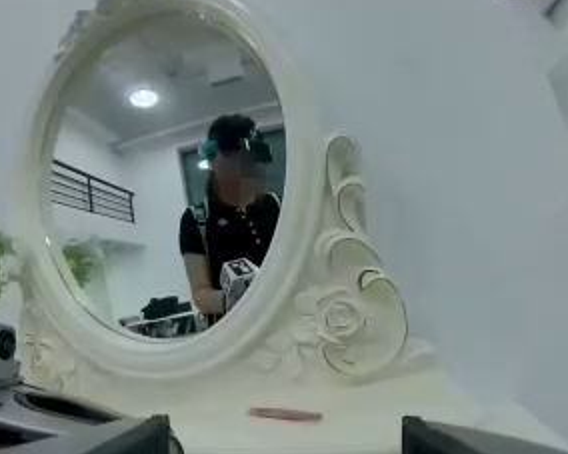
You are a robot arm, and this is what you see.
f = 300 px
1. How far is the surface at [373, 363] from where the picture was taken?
35.0 cm
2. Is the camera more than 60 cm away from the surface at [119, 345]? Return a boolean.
false
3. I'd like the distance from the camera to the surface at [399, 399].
29.3 cm
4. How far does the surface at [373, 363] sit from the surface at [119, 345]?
36.2 cm
